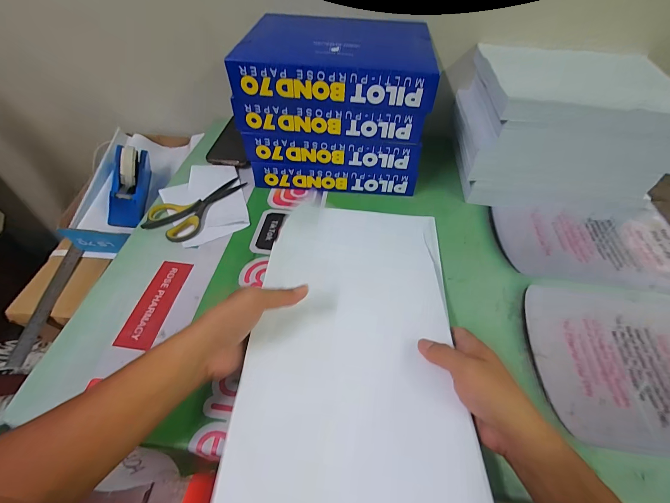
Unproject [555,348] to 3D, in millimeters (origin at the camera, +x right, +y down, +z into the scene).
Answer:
(268, 118, 376)

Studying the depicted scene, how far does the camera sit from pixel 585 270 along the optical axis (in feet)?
1.505

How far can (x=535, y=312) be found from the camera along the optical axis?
1.337ft

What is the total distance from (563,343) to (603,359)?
1.83 inches

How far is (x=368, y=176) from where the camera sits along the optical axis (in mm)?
517

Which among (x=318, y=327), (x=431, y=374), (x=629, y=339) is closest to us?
(x=431, y=374)

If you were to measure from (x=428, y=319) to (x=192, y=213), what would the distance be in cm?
38.3

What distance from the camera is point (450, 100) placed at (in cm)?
60.4

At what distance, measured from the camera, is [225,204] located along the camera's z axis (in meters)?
0.512

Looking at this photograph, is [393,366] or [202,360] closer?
[202,360]

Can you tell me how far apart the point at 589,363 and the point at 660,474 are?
0.108 m

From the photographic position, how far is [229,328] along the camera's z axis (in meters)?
0.277

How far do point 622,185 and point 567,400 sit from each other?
1.197ft

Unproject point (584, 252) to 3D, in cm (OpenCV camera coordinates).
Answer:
(39.0, 0.2, 48.4)

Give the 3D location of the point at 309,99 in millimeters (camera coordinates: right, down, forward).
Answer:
(-35, -208, 427)

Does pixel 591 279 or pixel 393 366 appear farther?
pixel 591 279

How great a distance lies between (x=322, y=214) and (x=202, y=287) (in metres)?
0.189

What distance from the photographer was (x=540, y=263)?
1.512 feet

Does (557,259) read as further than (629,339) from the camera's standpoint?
Yes

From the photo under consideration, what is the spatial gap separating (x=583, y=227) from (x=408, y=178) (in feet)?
1.000

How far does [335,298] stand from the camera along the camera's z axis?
0.368 metres

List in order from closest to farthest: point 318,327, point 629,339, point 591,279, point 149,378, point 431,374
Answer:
point 149,378, point 431,374, point 318,327, point 629,339, point 591,279

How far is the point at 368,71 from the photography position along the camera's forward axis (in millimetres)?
393
